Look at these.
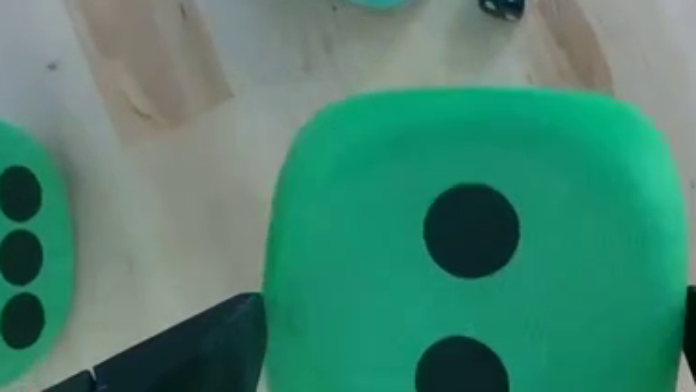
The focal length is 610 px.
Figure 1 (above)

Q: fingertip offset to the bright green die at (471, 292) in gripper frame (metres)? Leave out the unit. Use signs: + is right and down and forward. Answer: (-0.004, -0.007, 0.000)
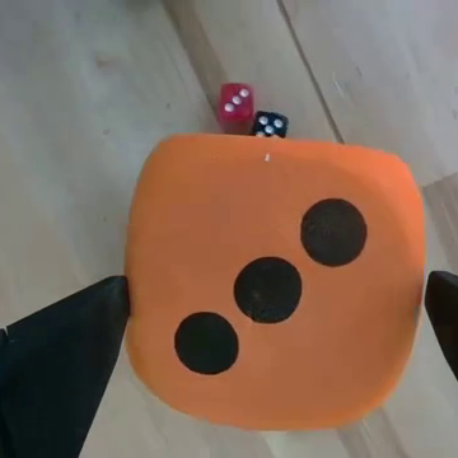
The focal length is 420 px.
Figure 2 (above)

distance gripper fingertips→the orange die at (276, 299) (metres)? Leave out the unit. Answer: 0.005
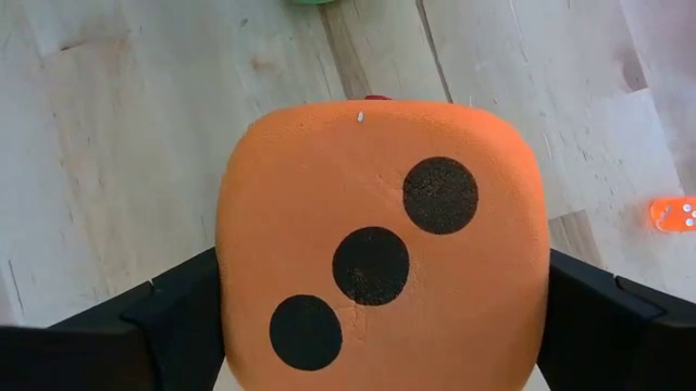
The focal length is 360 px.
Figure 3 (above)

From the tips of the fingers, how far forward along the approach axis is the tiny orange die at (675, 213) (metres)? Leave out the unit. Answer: 0.039
